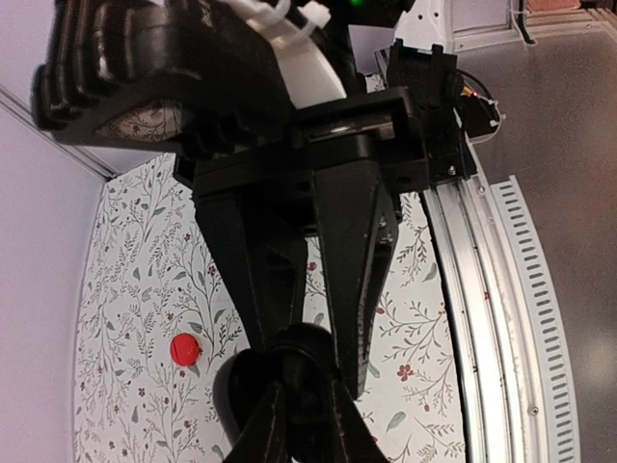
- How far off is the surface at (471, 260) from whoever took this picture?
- 35.4cm
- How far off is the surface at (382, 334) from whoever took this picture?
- 36.2cm
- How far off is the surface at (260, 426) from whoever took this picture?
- 6.7cm
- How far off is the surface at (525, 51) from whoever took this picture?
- 43.5cm
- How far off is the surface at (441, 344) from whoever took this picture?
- 33.1cm
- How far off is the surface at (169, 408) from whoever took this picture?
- 42.0cm
